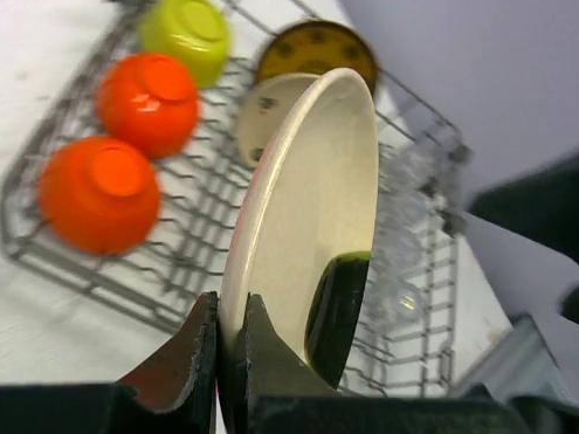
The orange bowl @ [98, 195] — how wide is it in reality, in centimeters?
roughly 10.1 cm
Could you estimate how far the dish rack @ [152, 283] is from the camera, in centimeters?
roughly 43.3 cm
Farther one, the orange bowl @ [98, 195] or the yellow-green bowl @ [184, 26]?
the yellow-green bowl
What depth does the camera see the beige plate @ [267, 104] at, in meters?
roughly 0.482 m
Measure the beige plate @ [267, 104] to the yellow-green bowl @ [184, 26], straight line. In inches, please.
roughly 4.8 in
